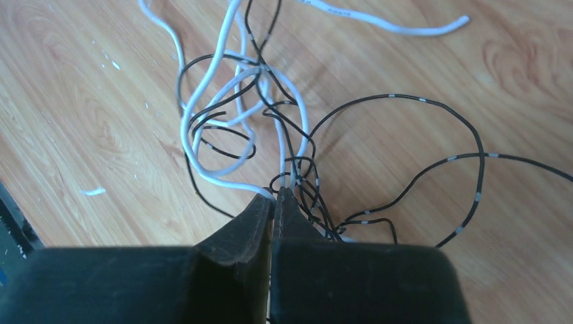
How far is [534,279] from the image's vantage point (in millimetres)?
120

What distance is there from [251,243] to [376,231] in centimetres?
8.6

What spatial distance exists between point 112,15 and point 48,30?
0.074 meters

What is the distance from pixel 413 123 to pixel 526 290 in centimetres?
8.5

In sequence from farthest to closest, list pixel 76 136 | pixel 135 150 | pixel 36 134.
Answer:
pixel 36 134
pixel 76 136
pixel 135 150

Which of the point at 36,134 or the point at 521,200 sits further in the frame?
the point at 36,134

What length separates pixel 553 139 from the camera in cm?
10.9

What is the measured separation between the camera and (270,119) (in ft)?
0.516

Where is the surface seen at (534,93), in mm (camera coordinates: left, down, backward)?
(-96, -26, -109)

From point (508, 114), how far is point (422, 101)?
0.032m

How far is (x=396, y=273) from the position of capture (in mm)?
31

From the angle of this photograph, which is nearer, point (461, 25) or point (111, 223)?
point (461, 25)

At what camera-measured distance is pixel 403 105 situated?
12.9cm

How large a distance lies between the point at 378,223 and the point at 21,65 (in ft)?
1.026

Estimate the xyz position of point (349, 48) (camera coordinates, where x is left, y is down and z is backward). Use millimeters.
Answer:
(-30, -52, -134)

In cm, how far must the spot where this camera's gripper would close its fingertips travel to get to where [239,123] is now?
4.6

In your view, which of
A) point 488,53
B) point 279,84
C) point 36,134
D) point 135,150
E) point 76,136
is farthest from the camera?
point 36,134

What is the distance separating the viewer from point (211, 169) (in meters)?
0.181

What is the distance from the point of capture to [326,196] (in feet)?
0.499

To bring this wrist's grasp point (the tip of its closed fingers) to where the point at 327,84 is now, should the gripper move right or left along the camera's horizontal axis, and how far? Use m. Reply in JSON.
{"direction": "right", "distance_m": 0.027}

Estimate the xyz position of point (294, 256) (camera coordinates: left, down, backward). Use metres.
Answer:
(-0.001, 0.011, -0.033)

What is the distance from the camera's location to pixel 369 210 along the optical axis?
14.3cm

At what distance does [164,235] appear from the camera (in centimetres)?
21.0

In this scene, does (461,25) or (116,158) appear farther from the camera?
(116,158)

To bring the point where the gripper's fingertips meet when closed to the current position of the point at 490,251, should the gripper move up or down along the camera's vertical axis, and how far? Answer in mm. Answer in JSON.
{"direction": "down", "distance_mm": 22}

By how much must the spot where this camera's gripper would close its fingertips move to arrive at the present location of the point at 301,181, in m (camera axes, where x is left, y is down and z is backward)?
(-0.015, -0.007, -0.005)

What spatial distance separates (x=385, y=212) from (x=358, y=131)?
4.2cm
